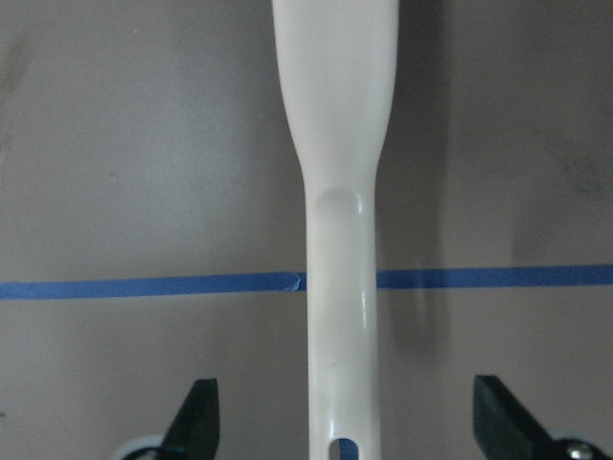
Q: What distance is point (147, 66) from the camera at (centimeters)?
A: 19.6 cm.
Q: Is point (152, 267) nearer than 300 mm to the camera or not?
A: Yes.
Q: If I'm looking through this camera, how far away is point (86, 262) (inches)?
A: 9.2 in.
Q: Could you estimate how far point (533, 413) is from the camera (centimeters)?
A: 22.8 cm.
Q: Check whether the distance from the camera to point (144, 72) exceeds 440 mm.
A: No.
